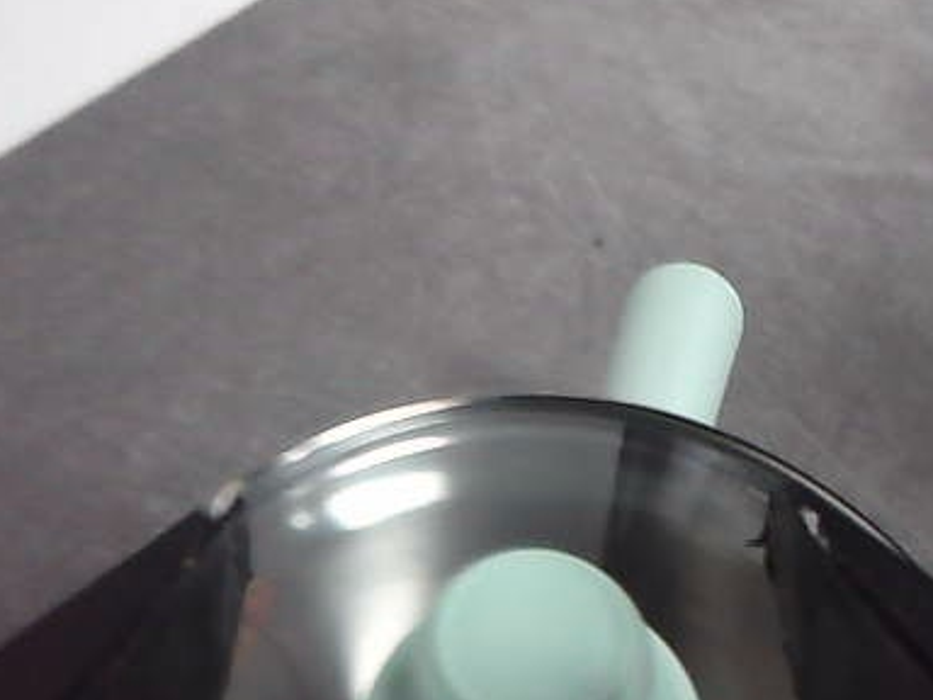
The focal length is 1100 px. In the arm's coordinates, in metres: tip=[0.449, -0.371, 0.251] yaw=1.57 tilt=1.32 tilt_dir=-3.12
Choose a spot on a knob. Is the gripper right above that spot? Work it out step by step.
Knob: pixel (533, 689)
Spot straight below the gripper: (534, 685)
Gap right in the image ≈ 0.000 m
Gap up in the image ≈ 0.000 m
Image right, in the arm's axes = (cos(yaw), sin(yaw)) = (cos(1.57), sin(1.57)) = (0.001, 1.000)
Image up, in the arm's axes = (-sin(yaw), cos(yaw)) = (-1.000, 0.001)
Move = gap right × image right + gap up × image up = 0.000 × (0.001, 1.000) + 0.000 × (-1.000, 0.001) = (0.000, 0.000) m
New position = tip + move = (0.449, -0.371) + (0.000, 0.000) = (0.449, -0.371) m
Distance to move = √(0.000² + 0.000²) = 0.000 m
Lined up (within 0.02 m)? 0.000 < 0.02, so yes
